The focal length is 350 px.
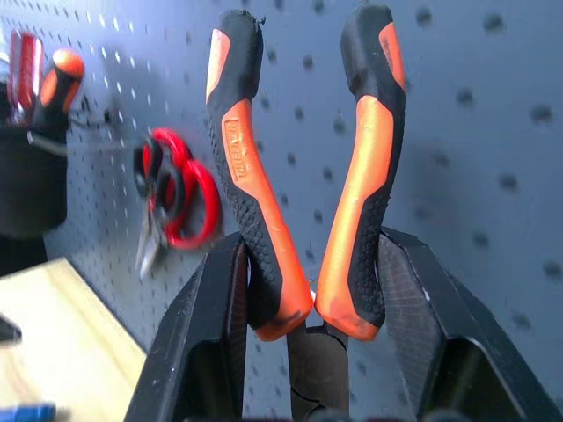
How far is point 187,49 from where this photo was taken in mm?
219

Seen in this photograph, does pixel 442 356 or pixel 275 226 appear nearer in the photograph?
pixel 442 356

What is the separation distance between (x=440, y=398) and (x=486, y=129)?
97 mm

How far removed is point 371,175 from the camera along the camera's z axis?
3.40 inches

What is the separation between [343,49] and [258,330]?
0.256 ft

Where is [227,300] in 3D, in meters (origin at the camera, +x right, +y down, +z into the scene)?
(-0.010, 0.017, 0.067)

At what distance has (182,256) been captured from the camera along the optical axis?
0.919 ft

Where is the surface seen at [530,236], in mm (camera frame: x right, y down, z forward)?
(90, 9, 121)

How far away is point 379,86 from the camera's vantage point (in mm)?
87

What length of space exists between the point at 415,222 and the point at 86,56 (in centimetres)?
32.6

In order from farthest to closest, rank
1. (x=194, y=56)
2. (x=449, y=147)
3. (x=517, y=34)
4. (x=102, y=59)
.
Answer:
(x=102, y=59) → (x=194, y=56) → (x=449, y=147) → (x=517, y=34)

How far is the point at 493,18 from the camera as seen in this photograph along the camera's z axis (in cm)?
11.4

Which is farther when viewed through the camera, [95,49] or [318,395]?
[95,49]

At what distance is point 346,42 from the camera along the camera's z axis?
3.65 inches

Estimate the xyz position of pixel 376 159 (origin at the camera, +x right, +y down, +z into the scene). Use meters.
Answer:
(0.025, -0.013, 0.086)

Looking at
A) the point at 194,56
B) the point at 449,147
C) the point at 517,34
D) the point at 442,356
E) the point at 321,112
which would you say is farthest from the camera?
the point at 194,56

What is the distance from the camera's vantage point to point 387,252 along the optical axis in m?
0.084

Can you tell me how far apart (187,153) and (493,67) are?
18.3cm

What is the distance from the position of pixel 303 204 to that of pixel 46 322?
0.424 m

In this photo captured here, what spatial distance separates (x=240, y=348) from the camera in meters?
0.071

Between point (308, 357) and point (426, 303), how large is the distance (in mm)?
35

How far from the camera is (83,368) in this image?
0.378m

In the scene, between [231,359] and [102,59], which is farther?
[102,59]
